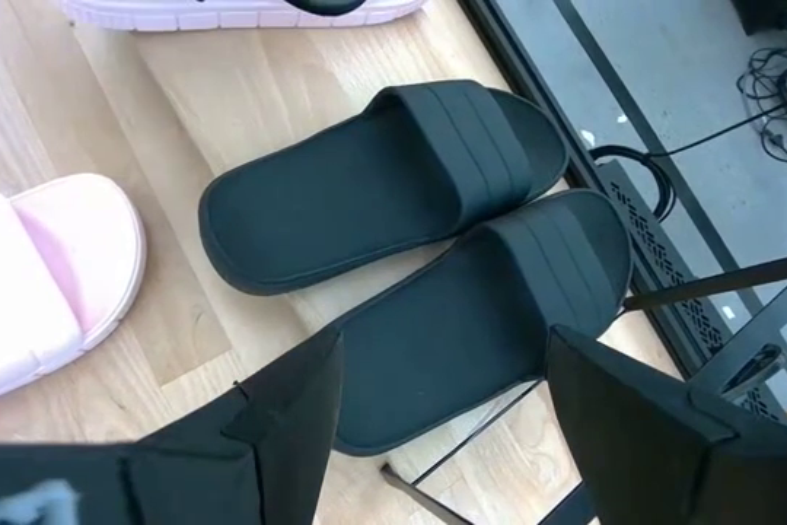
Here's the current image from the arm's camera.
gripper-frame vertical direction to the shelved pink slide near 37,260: down
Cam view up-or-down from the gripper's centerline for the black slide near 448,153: up
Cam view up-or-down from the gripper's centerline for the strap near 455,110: up
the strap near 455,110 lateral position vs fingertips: right by 0.024 m
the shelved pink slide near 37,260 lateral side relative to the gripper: left
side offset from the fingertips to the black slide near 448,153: right by 0.018 m
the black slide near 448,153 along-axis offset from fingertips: 0.175 m
